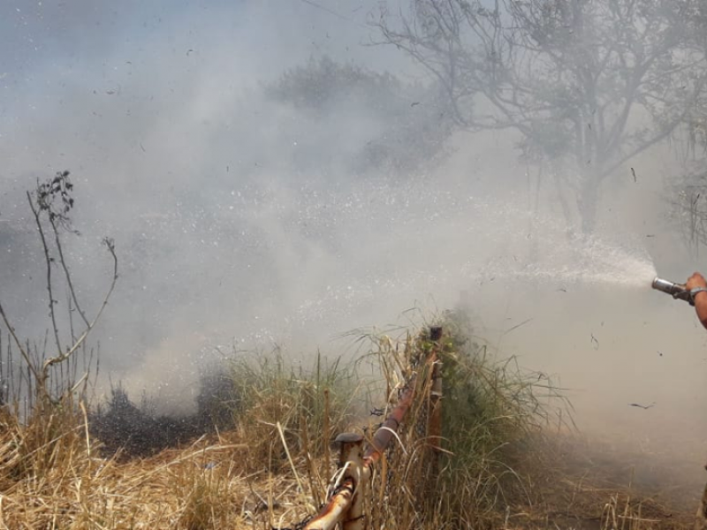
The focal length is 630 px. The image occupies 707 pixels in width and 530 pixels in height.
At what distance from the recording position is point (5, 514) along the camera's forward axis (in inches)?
109

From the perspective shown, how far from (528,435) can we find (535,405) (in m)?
0.23

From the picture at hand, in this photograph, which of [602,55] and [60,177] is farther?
[602,55]

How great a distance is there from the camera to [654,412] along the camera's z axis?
6.04 metres

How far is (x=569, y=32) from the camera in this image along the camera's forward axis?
10477 mm

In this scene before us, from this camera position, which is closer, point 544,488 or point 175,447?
point 544,488

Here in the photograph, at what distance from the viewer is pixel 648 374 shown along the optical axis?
7.11m

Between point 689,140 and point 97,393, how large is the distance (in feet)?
30.2

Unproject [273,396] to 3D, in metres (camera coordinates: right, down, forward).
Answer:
(-0.52, 0.85, 4.07)

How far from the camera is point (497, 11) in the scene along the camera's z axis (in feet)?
34.9

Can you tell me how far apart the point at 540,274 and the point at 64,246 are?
6337mm

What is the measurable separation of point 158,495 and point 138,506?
32 cm

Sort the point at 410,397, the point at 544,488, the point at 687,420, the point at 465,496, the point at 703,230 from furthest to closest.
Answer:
the point at 703,230 > the point at 687,420 > the point at 544,488 > the point at 465,496 > the point at 410,397

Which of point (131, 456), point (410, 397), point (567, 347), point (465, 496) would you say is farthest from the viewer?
point (567, 347)

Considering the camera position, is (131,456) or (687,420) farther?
(687,420)

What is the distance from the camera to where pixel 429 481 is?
293cm

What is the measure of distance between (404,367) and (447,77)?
9310 mm

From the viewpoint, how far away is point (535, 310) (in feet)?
25.1

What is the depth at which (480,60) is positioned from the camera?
11.1 metres

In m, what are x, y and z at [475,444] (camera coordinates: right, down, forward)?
(0.66, 0.96, 3.36)

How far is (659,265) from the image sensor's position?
34.0ft

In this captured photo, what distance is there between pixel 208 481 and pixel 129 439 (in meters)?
2.21

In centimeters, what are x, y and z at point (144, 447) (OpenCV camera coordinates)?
(-161, 141, 483)
